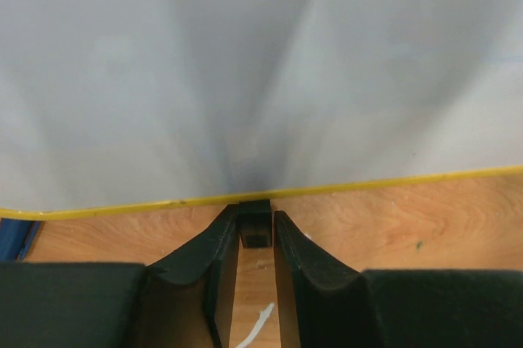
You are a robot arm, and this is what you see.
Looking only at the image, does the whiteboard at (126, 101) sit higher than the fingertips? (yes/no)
yes
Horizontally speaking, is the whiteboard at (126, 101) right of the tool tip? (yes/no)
no
